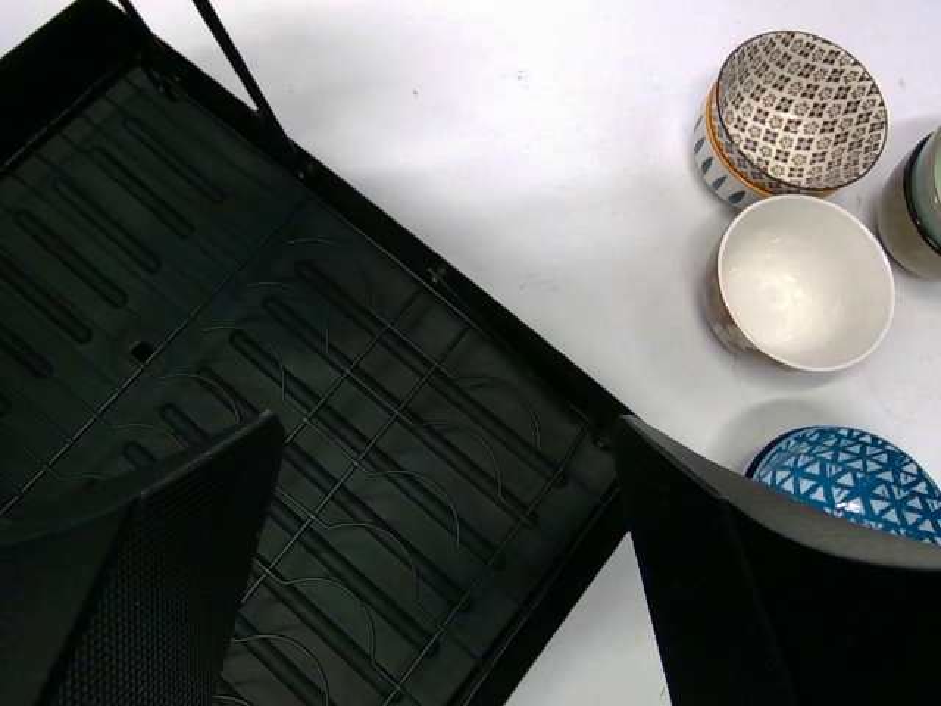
Query: Along the viewing direction, how far away is the dish rack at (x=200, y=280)?
(a) 115 cm
(b) 65 cm
(c) 36 cm
(d) 20 cm
Result: c
Query: Sideways, where's the dish rack compared to the fingertips?
(a) 17 cm left
(b) 17 cm right
Result: a
Query: Give me the range from the camera to the blue-patterned bowl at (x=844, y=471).
(a) 14 cm
(b) 57 cm
(c) 22 cm
(d) 36 cm
Result: d
Query: Which side would I find the blue-patterned bowl on relative to my fingers, left or right?
(a) left
(b) right
Result: b
